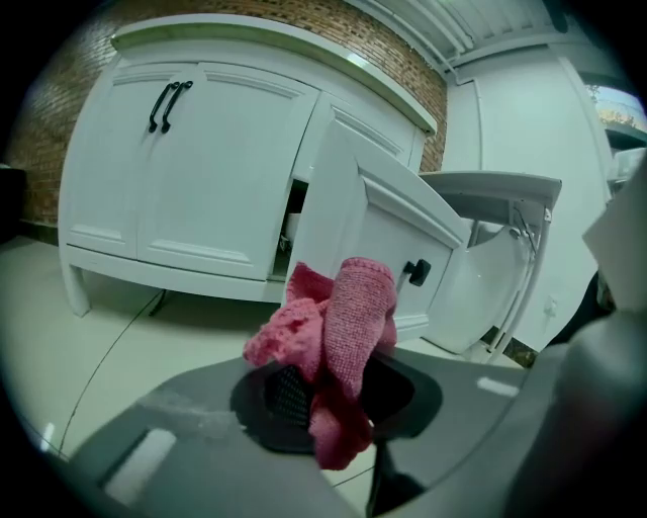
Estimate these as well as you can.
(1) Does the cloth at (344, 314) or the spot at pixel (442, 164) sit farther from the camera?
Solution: the spot at pixel (442, 164)
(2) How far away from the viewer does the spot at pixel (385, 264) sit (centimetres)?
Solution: 15.1 centimetres
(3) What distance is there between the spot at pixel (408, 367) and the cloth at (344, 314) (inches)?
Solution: 1.7 inches
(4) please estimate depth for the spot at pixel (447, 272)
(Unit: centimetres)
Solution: 21.6 centimetres
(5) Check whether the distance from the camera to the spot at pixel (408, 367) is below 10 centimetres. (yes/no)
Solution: yes
